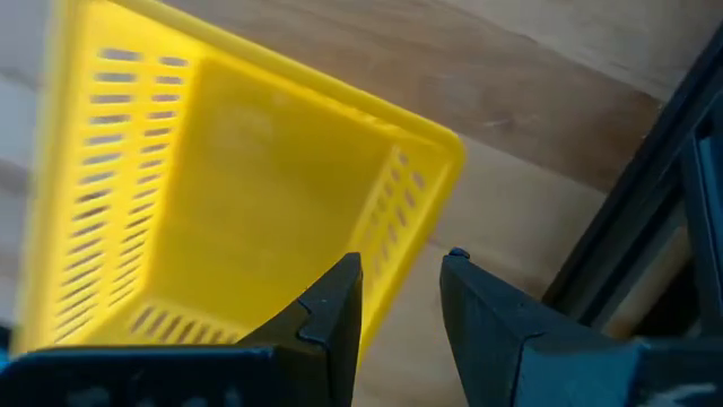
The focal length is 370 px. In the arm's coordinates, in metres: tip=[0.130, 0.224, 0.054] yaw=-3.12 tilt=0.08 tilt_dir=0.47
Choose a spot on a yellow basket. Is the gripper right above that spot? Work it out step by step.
Yellow basket: at (232, 170)
Going straight down, the gripper lands at: (399, 186)
Gap right in the image ≈ -0.080 m
Gap up in the image ≈ 0.008 m
Image right, in the arm's axes = (cos(yaw), sin(yaw)) = (cos(-3.12), sin(-3.12)) = (-1.000, -0.022)
Image up, in the arm's axes = (-sin(yaw), cos(yaw)) = (0.022, -1.000)
Move = gap right × image right + gap up × image up = -0.080 × (-1.000, -0.022) + 0.008 × (0.022, -1.000) = (0.080, -0.006) m
Target = tip + move = (0.130, 0.224) + (0.080, -0.006) = (0.210, 0.218) m
Length of the move = √(0.080² + (-0.006)²) = 0.080 m
Lined up (within 0.02 m)? 0.080 ≥ 0.02, so no
